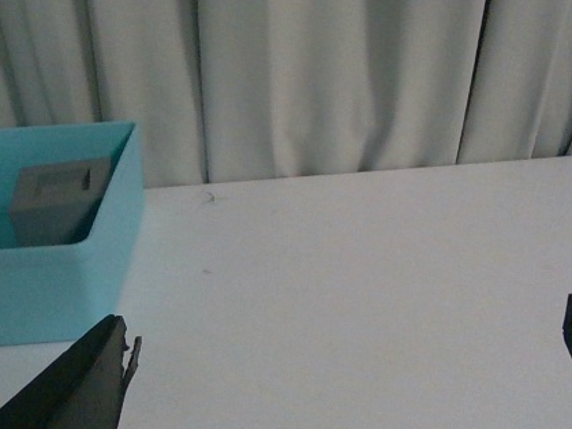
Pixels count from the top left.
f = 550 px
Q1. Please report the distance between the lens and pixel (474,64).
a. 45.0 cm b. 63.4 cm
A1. b

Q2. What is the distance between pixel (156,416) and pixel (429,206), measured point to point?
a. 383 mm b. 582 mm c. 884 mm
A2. a

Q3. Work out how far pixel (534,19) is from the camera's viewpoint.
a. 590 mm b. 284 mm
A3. a

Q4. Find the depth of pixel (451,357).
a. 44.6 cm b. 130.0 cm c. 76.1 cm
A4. a

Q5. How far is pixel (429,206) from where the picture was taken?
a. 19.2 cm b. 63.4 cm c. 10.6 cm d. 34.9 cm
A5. b

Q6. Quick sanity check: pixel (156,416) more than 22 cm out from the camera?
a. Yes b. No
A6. a

